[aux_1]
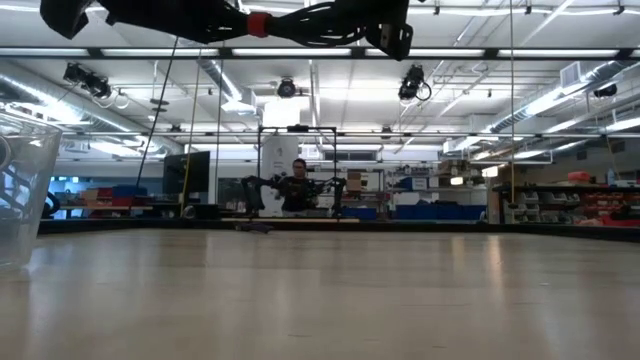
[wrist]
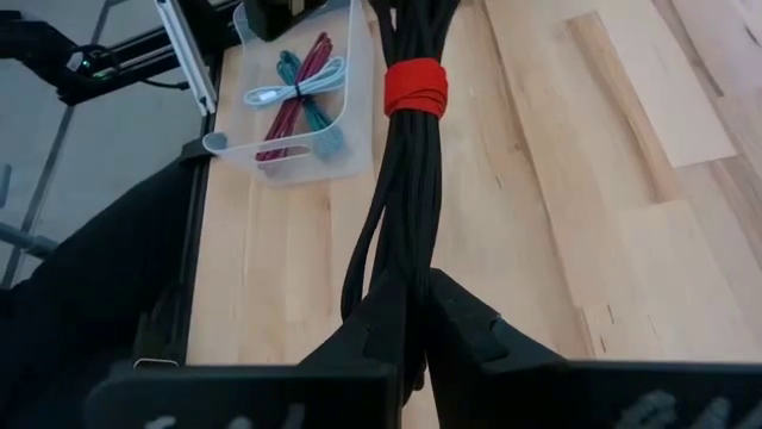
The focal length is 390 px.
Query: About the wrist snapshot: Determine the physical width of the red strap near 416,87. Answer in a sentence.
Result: I'd put it at 0.018 meters.
